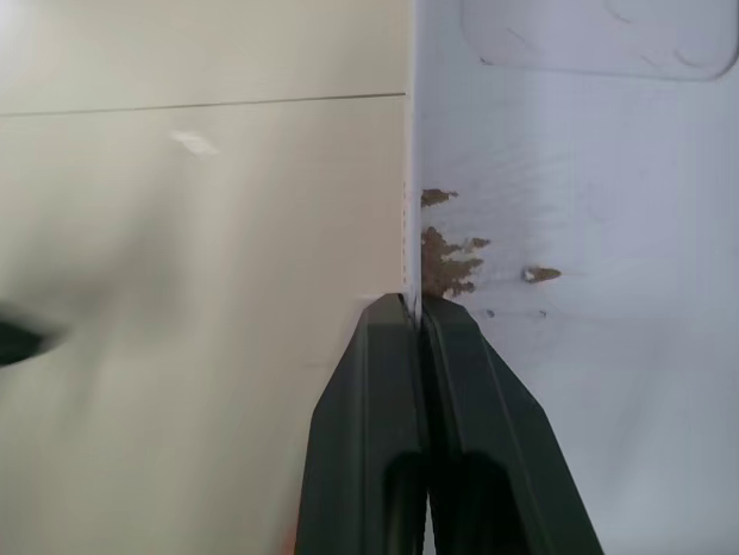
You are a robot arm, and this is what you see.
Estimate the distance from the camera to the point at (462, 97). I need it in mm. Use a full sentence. In this image, the depth of the point at (462, 97) is roughly 120 mm.
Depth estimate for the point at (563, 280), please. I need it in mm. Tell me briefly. The point at (563, 280) sits 117 mm from the camera.
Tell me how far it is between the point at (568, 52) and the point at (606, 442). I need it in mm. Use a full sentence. Taking depth into account, the point at (568, 52) and the point at (606, 442) are 103 mm apart.
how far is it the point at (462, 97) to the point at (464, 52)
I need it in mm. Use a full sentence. The point at (462, 97) and the point at (464, 52) sit about 13 mm from each other.
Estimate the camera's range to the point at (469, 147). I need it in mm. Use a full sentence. Measured from the camera, the point at (469, 147) is 118 mm away.
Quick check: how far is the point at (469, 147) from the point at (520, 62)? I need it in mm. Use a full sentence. The vector from the point at (469, 147) to the point at (520, 62) has a length of 31 mm.
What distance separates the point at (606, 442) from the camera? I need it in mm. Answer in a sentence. The distance between the camera and the point at (606, 442) comes out to 112 mm.
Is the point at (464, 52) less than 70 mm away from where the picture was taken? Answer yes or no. no
